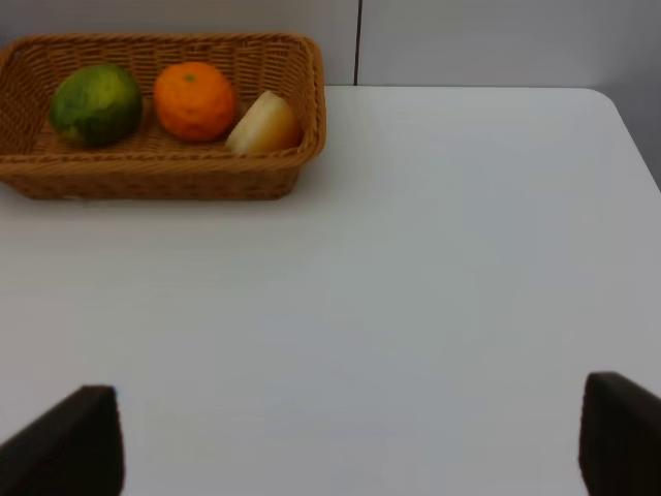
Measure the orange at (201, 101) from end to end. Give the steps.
True size ≈ 7.0 cm
Opposite edges: (155, 101), (235, 101)
Apparent size = 235 - 155 = 80 px
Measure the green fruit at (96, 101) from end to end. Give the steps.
True size ≈ 6.8 cm
Opposite edges: (96, 65), (96, 146)
Apparent size = 146 - 65 = 81 px
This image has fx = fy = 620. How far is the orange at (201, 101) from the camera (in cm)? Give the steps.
Depth = focal length × true size / apparent size = 620 × 7.0 / 80 = 54.2 cm
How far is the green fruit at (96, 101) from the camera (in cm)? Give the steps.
Depth = focal length × true size / apparent size = 620 × 6.8 / 81 = 52.0 cm
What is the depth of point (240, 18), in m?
0.613
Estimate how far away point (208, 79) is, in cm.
55.5
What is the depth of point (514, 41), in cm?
63.7
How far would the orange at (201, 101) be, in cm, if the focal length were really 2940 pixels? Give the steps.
Depth = focal length × true size / apparent size = 2940 × 7.0 / 80 = 257.2 cm
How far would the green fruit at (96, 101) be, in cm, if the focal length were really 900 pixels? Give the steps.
Depth = focal length × true size / apparent size = 900 × 6.8 / 81 = 75.6 cm
